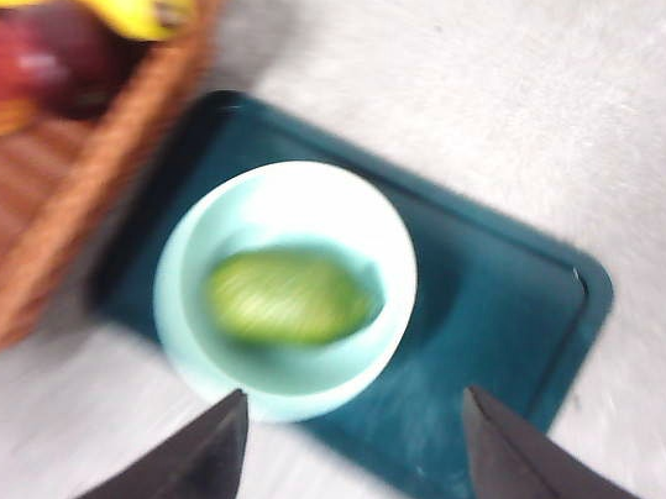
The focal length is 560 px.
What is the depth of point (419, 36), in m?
0.337
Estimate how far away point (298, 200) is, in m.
0.289
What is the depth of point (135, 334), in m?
0.325
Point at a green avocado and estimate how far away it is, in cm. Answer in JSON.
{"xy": [293, 298], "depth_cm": 26.2}
